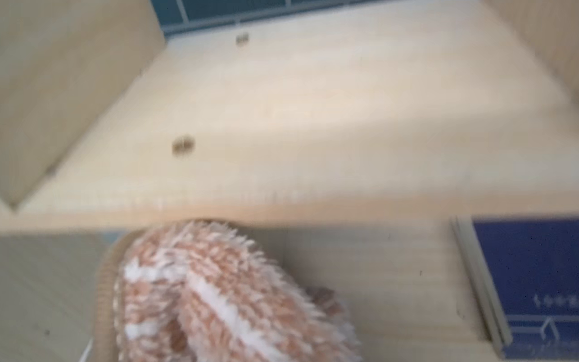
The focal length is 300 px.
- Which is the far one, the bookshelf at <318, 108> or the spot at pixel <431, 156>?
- Farther: the bookshelf at <318, 108>
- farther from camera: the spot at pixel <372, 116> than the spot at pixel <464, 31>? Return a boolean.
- false
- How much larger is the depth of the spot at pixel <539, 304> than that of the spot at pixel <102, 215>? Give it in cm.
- By about 7 centimetres.
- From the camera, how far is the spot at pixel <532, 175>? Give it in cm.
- It's about 7 centimetres away.
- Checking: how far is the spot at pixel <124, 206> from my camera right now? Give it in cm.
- The spot at pixel <124, 206> sits about 9 centimetres away.
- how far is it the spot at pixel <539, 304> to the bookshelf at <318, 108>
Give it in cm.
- 15 centimetres
